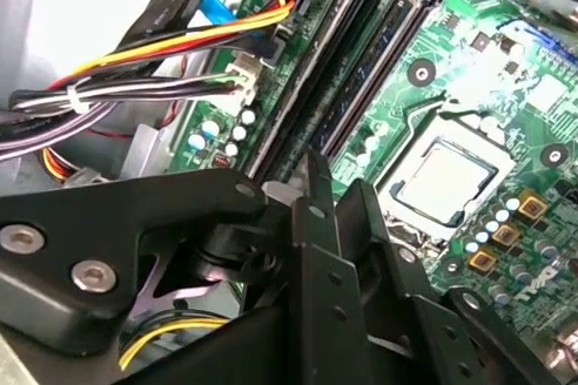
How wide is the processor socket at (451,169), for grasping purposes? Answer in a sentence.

I'd put it at 54 mm.

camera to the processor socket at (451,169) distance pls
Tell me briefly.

About 216 mm from the camera.

